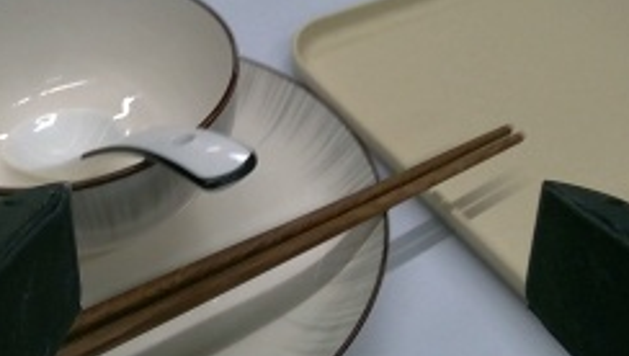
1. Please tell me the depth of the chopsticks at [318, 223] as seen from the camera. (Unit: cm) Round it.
19 centimetres.
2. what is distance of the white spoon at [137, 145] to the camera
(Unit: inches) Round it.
6 inches.
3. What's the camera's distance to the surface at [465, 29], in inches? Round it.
14 inches.
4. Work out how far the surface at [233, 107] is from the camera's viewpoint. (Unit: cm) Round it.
18 centimetres.
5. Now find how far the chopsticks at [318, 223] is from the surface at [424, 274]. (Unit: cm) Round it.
6 centimetres.
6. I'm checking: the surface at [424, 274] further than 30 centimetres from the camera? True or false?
False.
